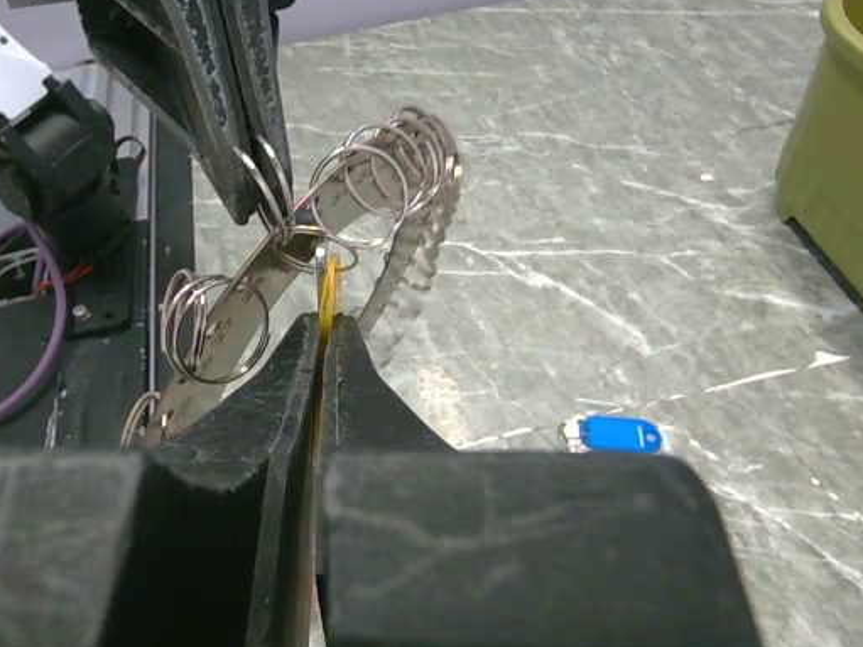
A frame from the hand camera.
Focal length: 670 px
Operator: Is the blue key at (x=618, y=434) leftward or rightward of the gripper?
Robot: Right
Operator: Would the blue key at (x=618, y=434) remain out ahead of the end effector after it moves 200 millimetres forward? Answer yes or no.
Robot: No
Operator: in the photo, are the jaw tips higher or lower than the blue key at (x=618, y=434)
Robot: Higher
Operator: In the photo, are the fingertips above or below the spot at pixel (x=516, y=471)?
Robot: Above
